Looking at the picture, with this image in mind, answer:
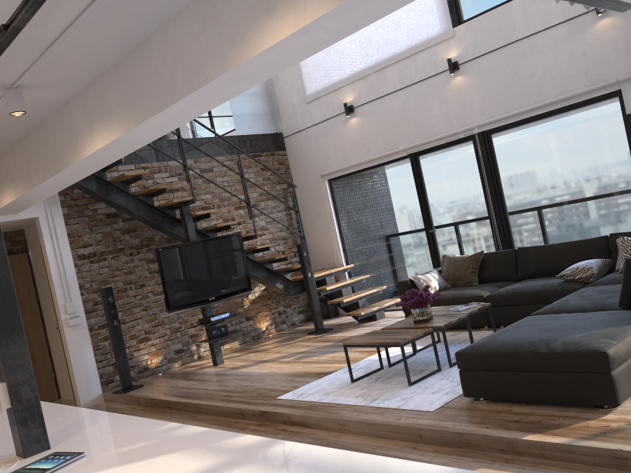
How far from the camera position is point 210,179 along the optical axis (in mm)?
7507

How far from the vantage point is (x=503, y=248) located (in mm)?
7341

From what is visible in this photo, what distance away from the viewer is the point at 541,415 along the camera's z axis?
3588mm

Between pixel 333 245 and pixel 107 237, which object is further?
pixel 333 245

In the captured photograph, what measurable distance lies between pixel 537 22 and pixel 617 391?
14.8 ft

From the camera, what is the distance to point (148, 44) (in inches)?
147

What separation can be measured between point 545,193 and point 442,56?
6.71ft

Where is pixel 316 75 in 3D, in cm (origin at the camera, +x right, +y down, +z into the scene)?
(1, -232, 899)

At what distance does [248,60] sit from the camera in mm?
3110

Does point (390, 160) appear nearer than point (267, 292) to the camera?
Yes

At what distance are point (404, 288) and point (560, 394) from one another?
3.32 m

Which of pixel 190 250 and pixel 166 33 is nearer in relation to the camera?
pixel 166 33

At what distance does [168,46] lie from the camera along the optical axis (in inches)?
141

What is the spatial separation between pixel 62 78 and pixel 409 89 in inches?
190

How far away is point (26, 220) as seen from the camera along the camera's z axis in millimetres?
7135

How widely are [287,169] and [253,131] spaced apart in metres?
0.83

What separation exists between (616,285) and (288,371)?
121 inches

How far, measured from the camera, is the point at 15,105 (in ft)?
13.1

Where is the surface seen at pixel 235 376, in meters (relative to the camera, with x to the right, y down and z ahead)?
(-0.85, 1.48, 6.55)

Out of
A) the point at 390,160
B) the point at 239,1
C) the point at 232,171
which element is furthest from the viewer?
the point at 390,160

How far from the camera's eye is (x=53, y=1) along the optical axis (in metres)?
2.98

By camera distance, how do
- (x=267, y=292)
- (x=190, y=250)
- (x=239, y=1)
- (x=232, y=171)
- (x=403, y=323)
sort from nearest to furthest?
(x=239, y=1)
(x=403, y=323)
(x=190, y=250)
(x=232, y=171)
(x=267, y=292)

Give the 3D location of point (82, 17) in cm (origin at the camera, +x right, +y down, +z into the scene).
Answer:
(-120, -113, 319)
